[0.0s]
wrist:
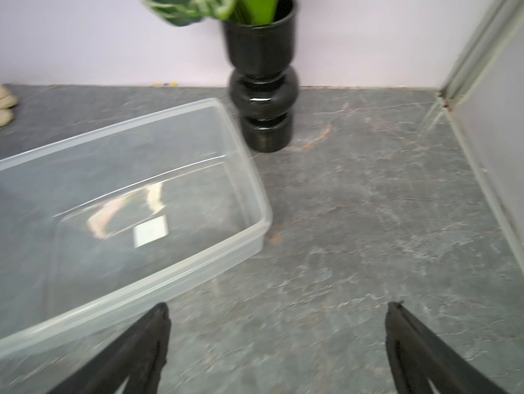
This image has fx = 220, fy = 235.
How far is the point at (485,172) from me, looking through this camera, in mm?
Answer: 327 millimetres
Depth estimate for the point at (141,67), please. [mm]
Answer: 452 millimetres
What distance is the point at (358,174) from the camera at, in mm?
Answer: 339 millimetres
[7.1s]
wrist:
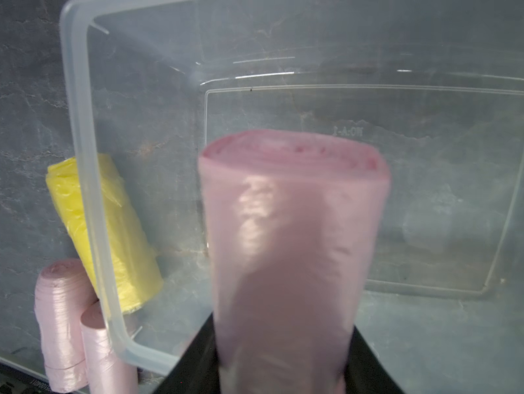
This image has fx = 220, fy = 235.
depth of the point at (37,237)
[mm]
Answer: 287 millimetres
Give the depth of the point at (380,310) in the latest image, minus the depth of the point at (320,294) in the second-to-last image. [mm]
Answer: -62 millimetres
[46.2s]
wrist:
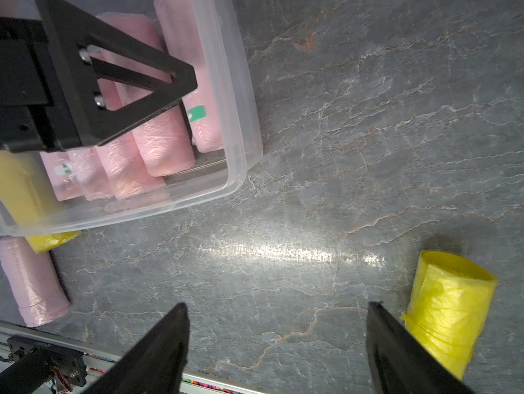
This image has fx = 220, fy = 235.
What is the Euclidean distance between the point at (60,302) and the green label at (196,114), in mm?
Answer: 415 millimetres
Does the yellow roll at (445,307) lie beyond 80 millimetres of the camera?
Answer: yep
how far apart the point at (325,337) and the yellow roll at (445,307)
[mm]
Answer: 142 millimetres
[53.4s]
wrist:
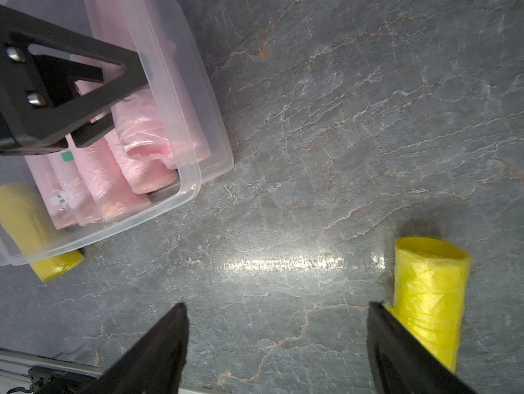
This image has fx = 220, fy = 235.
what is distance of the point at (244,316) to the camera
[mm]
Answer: 291 millimetres
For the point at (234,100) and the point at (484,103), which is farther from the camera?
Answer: the point at (234,100)
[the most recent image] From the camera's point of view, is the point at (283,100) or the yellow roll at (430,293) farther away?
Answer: the point at (283,100)
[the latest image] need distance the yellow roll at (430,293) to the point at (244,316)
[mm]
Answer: 212 millimetres
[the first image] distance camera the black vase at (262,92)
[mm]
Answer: 284 millimetres
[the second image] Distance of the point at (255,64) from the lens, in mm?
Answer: 178 millimetres
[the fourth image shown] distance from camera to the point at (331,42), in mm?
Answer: 190 millimetres
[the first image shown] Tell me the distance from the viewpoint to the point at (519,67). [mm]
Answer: 302 millimetres
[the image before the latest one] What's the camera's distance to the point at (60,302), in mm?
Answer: 393 millimetres
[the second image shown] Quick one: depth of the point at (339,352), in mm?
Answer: 62 millimetres
